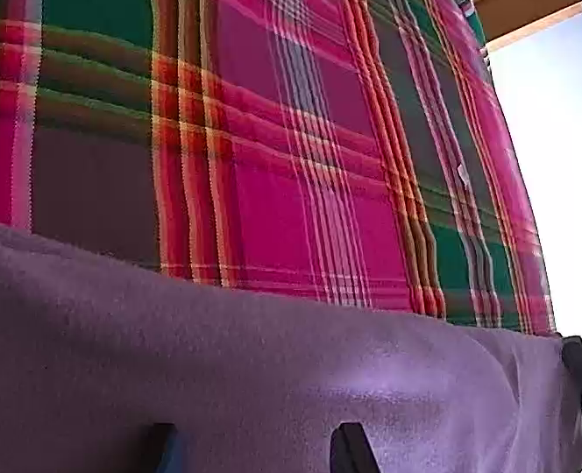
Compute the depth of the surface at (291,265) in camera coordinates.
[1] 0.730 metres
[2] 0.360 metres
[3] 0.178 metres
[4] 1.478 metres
3
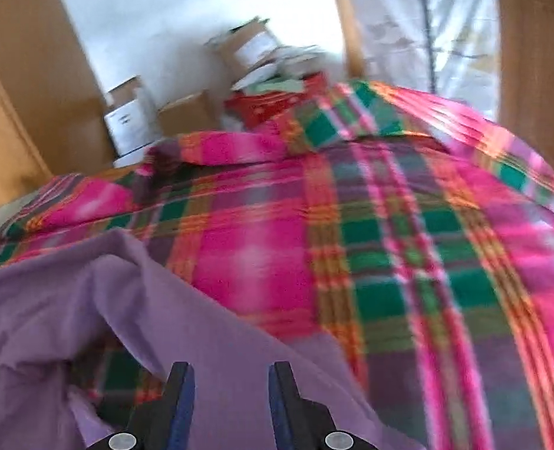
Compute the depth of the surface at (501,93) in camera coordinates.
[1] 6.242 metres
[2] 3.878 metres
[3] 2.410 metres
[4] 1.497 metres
4
